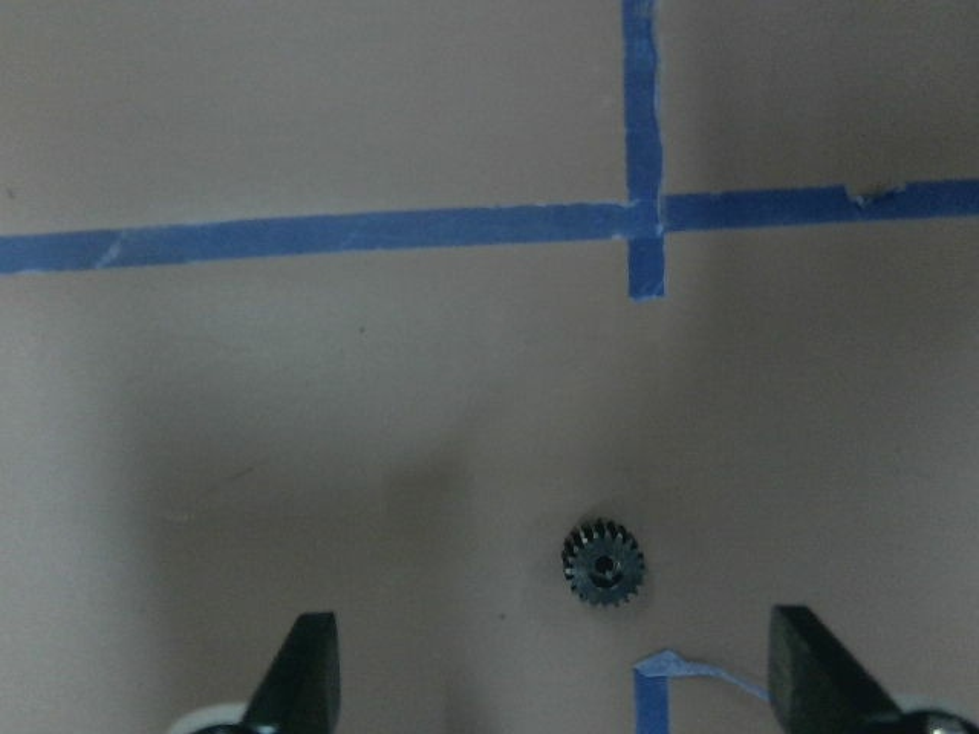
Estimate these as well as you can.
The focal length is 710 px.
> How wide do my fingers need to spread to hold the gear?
Roughly 0.02m
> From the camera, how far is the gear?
Roughly 0.19m
